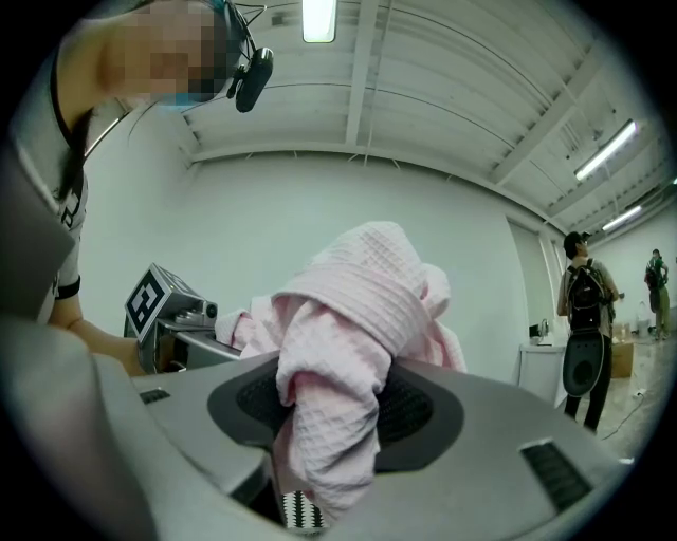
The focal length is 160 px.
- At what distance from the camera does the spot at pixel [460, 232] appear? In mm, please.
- Approx. 1273 millimeters.
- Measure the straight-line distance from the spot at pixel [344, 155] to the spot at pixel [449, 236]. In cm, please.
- Approx. 131.2 centimeters.
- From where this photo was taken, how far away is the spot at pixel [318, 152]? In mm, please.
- Approx. 1481 millimeters.
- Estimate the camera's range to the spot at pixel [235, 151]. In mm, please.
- Approx. 1269 millimeters.
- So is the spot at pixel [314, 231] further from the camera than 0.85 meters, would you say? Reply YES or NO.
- YES.
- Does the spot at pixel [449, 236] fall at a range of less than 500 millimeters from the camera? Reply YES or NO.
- NO.
